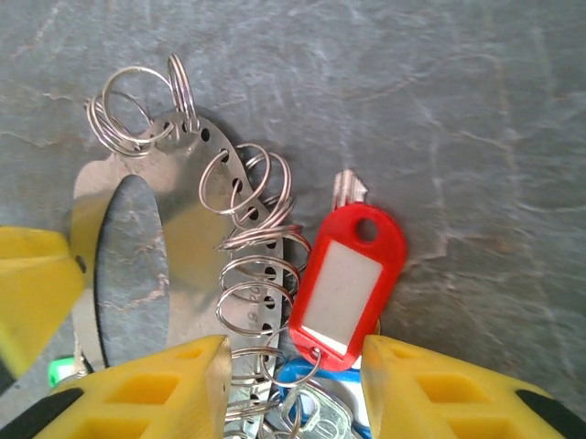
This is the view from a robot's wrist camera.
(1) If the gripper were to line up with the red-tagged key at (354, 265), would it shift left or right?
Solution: The red-tagged key at (354, 265)? right.
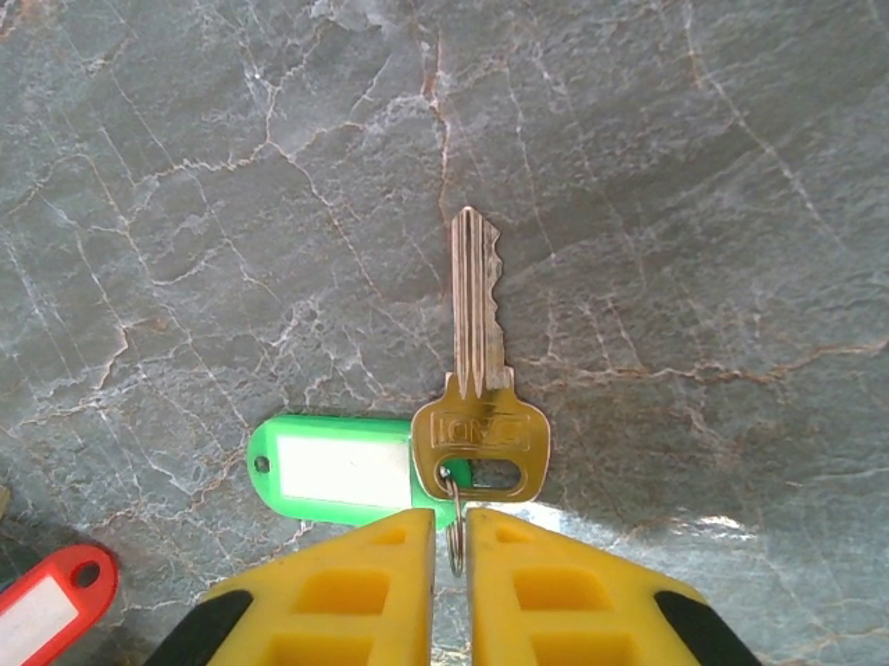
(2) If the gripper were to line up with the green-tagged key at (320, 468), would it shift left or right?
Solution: The green-tagged key at (320, 468)? left.
